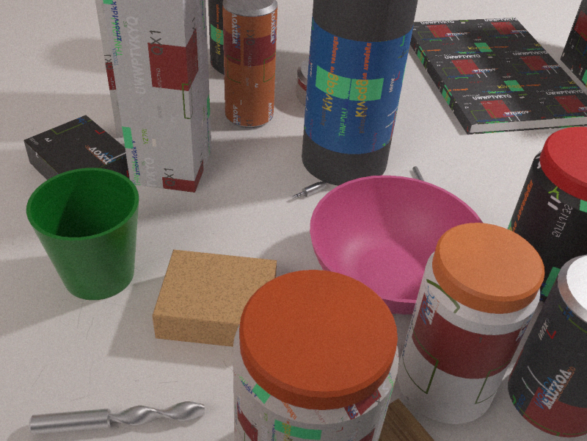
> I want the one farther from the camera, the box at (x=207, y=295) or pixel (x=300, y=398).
The box at (x=207, y=295)
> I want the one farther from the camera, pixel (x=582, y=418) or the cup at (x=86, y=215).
The cup at (x=86, y=215)
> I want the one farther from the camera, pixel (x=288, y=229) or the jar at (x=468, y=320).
Pixel (x=288, y=229)
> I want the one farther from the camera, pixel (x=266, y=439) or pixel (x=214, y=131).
Pixel (x=214, y=131)
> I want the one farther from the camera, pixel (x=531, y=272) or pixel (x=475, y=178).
Pixel (x=475, y=178)
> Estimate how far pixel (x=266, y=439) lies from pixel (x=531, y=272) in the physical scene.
18.0 centimeters
